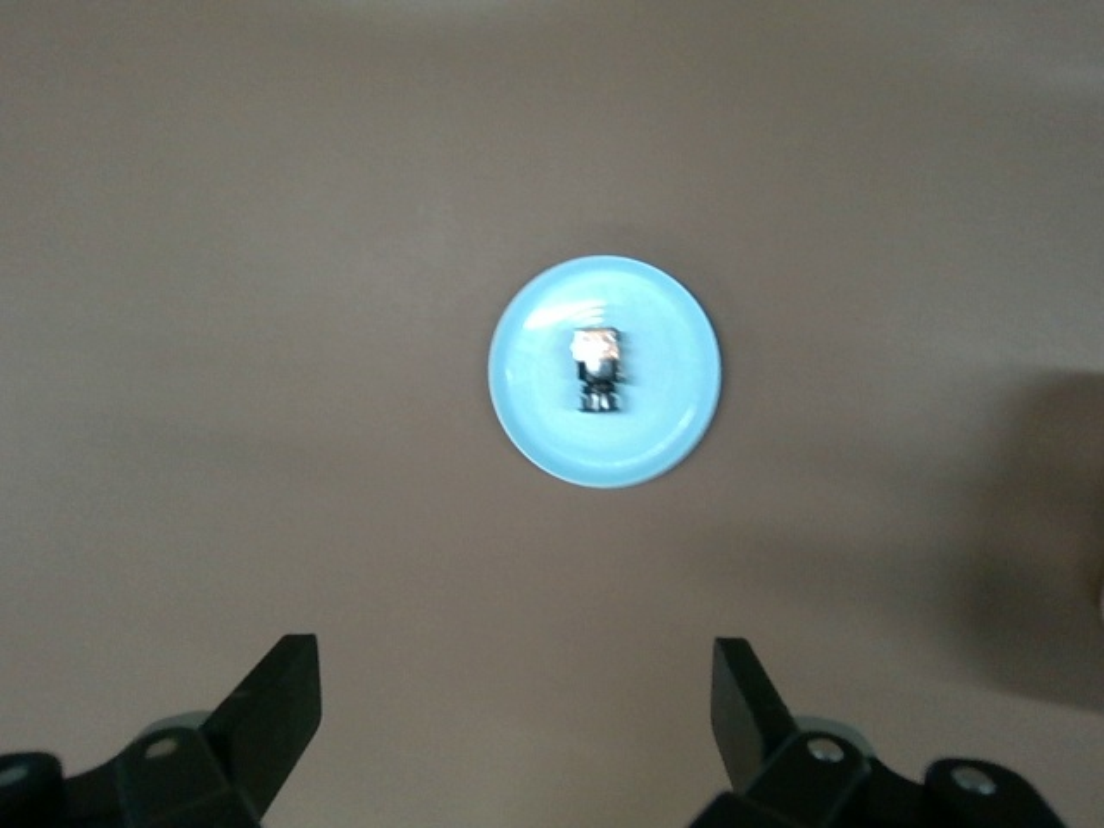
Input: Would a ruler show the blue plate as wider than 7.8 centimetres?
Output: yep
